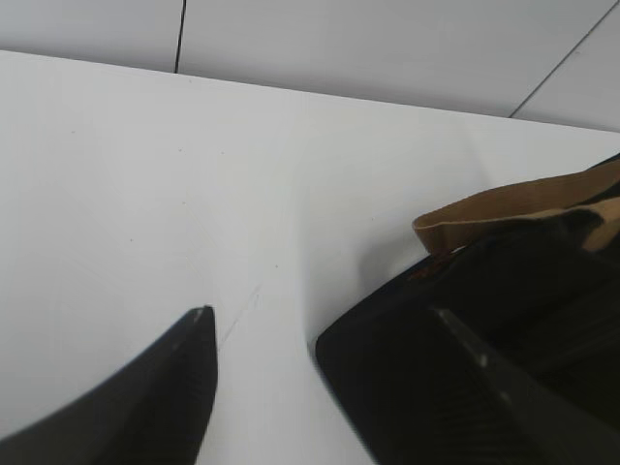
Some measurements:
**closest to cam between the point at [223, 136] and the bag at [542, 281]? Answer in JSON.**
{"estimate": "bag at [542, 281]"}

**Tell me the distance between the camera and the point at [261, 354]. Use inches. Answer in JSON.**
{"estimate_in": 11.4}

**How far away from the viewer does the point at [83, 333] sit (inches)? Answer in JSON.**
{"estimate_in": 10.3}

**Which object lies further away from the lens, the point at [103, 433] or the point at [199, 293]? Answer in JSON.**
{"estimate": "point at [199, 293]"}

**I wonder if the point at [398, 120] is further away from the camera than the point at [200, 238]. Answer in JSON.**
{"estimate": true}

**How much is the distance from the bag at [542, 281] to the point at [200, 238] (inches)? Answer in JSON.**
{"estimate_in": 8.3}

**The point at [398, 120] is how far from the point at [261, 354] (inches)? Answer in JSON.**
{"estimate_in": 10.0}

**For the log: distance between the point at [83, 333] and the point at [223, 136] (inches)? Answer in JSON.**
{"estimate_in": 6.7}

